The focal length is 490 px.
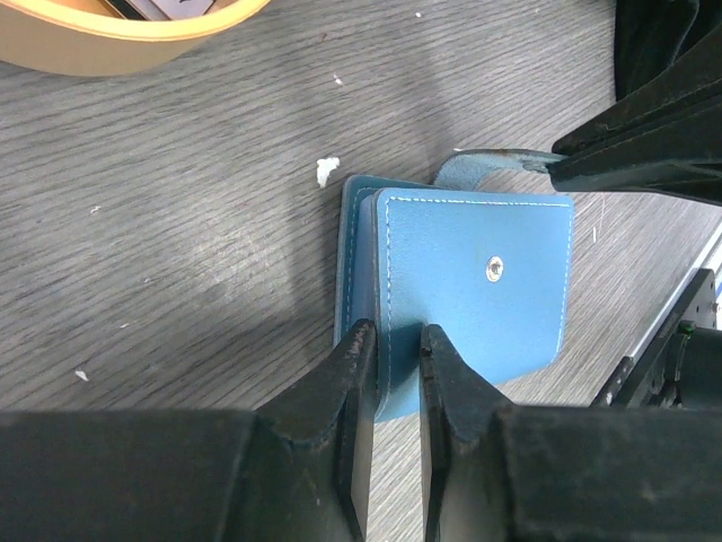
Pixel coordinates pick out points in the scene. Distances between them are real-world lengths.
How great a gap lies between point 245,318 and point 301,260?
0.077 ft

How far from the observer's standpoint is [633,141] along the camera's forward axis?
0.113 m

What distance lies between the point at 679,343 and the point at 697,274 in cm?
9.7

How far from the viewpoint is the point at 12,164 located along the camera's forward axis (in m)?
0.102

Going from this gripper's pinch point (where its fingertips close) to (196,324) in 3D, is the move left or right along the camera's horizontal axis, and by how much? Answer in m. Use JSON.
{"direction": "left", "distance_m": 0.052}

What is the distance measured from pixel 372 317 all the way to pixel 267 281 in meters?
0.031

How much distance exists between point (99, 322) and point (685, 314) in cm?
39.2

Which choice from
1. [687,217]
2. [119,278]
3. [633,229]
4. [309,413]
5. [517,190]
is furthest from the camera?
[687,217]

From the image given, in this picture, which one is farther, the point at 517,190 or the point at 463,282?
the point at 517,190

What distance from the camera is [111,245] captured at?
0.114 meters

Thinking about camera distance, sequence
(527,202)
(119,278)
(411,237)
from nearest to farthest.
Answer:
(119,278) → (411,237) → (527,202)

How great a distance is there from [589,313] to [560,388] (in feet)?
0.158

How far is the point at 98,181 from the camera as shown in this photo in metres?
0.111

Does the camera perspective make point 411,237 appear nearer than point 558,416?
No

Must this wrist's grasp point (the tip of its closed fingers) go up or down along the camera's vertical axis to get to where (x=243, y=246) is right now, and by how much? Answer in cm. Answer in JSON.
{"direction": "up", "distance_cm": 2.5}

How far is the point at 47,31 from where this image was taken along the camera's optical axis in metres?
0.072

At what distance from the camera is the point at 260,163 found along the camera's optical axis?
0.134 m

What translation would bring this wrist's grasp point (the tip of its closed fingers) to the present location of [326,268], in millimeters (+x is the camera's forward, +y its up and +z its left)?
(2, 20, 20)

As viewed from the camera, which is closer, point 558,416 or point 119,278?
point 558,416

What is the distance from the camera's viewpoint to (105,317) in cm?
11.4

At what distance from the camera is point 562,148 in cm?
13.7

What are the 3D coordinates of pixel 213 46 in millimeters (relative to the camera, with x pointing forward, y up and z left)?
(124, 56, 36)

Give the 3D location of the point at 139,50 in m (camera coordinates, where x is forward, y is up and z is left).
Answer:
(0.082, 0.036, 0.036)

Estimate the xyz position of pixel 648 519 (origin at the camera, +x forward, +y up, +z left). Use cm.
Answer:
(2.8, -1.5, -1.8)

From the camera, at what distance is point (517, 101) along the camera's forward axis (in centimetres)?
20.7

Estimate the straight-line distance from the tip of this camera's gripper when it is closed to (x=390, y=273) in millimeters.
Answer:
23

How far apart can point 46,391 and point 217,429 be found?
9.4 cm
